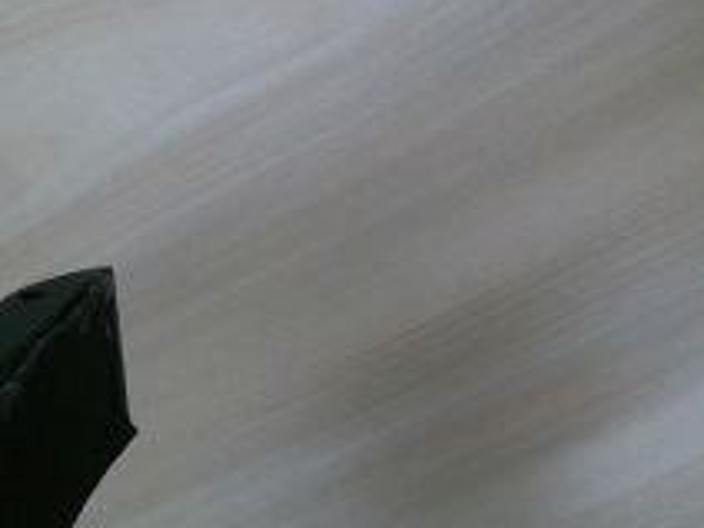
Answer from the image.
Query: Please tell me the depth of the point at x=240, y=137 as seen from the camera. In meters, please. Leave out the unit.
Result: 0.175
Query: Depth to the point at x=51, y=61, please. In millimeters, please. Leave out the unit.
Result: 182
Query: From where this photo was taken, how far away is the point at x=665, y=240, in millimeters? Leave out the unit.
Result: 161
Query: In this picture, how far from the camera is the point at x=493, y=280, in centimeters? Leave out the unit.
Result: 16.5
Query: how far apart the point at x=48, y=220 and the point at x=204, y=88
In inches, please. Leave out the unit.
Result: 2.0
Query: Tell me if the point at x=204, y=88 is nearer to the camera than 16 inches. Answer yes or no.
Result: Yes.
